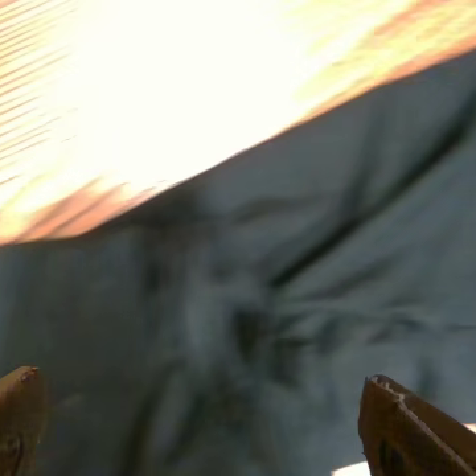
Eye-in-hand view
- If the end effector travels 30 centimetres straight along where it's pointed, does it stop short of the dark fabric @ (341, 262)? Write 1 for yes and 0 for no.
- 0
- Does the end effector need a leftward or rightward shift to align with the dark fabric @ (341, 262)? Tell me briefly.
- Right, that's it.
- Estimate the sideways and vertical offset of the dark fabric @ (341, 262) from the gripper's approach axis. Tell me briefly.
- Move 7.8 centimetres to the right and 4.9 centimetres down.
